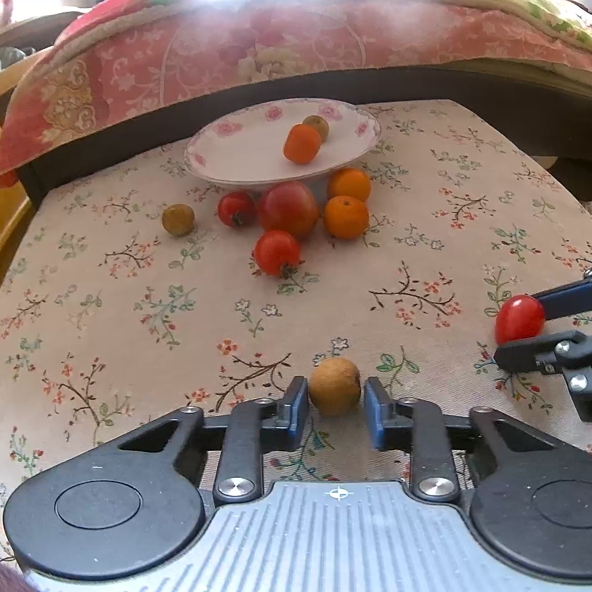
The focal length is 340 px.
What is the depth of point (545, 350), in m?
0.140
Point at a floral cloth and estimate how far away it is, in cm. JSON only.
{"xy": [117, 323], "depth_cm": 19.5}
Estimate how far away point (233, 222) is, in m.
0.236
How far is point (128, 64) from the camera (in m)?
0.266
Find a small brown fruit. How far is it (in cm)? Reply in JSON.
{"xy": [335, 389], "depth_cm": 14.2}
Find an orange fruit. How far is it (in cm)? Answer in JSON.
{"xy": [345, 214], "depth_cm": 22.2}
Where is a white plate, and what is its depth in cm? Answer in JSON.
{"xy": [239, 150], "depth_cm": 30.7}
